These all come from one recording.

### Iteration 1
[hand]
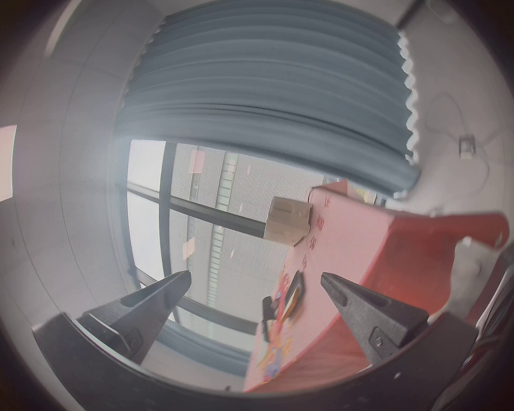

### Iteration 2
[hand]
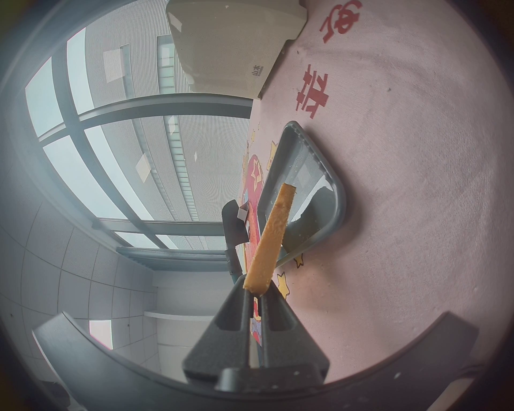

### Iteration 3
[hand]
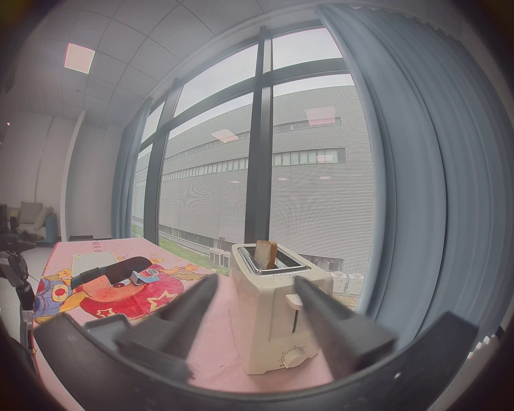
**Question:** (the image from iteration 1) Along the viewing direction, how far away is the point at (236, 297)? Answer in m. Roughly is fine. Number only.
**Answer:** 1.4

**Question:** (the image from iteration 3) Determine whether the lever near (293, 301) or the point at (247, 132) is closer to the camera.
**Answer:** lever near (293, 301)

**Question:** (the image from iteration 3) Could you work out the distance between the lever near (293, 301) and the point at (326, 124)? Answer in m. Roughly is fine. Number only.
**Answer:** 0.8

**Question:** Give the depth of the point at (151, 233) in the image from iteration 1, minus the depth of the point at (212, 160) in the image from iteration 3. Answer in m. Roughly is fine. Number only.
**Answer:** 0.4

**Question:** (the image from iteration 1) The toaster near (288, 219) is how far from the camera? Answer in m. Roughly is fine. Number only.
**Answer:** 0.5

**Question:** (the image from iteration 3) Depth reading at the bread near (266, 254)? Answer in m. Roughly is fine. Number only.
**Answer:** 0.2

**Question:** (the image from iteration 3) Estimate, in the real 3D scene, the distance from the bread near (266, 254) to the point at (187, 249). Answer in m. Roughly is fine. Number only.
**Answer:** 1.1

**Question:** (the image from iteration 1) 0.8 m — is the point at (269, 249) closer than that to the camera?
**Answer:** No

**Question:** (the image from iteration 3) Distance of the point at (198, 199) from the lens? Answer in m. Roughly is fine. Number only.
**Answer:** 1.1

